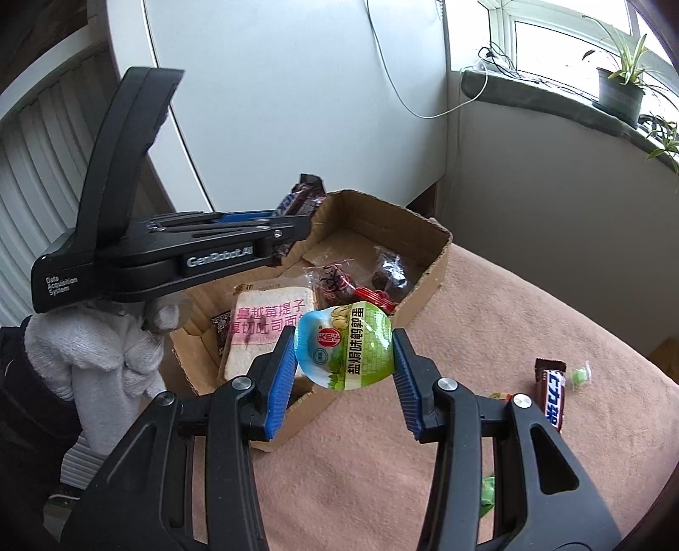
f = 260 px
Question: Camera distance of the spot at pixel (463, 325) (inches)?
Answer: 9.3 in.

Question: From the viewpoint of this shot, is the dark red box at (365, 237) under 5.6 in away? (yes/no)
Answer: Not visible.

Question: Depth of the spot at pixel (217, 231) from the viewer (inches)?
Answer: 4.4 in.

Question: Point to a pink tablecloth.
Answer: (488, 339)

